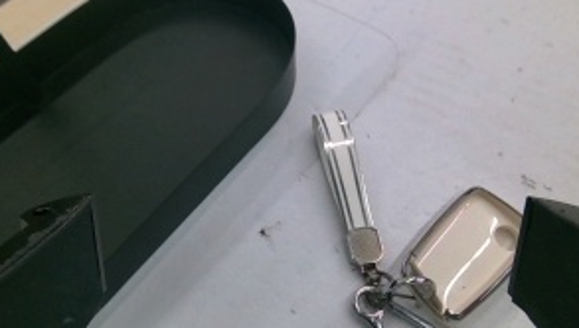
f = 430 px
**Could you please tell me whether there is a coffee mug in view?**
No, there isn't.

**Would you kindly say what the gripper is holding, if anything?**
The gripper does not appear to be holding anything.

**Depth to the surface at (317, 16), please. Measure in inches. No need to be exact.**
Roughly 12 inches

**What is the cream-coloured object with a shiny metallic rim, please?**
A key fob.

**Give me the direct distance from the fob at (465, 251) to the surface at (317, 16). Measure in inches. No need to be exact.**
Roughly 8 inches

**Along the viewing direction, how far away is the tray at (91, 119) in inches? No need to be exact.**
Roughly 11 inches

